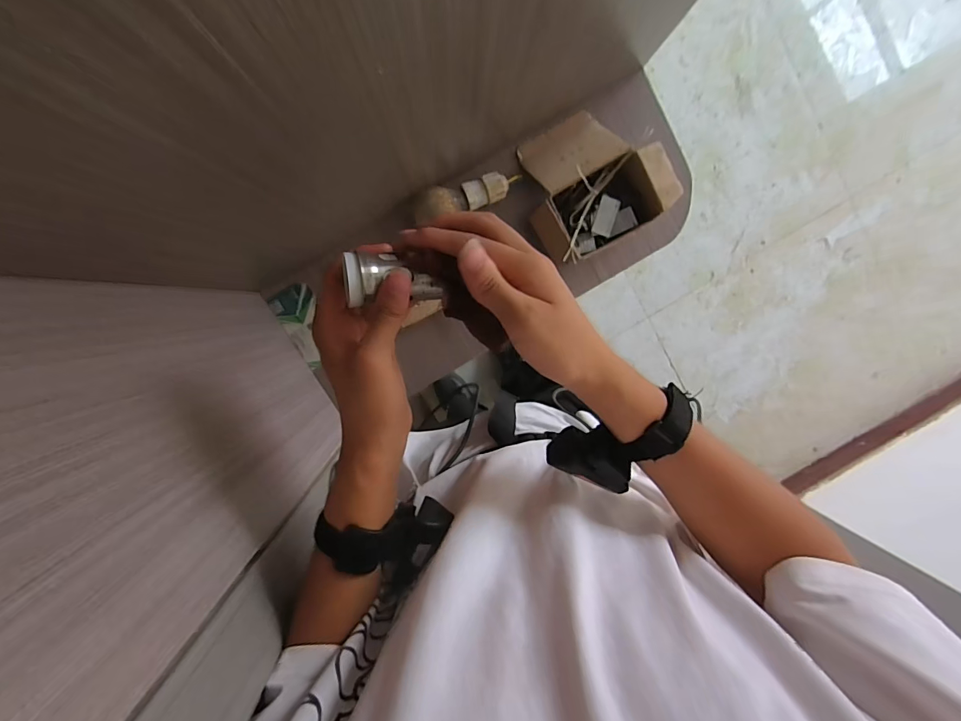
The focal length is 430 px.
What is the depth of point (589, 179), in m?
0.570
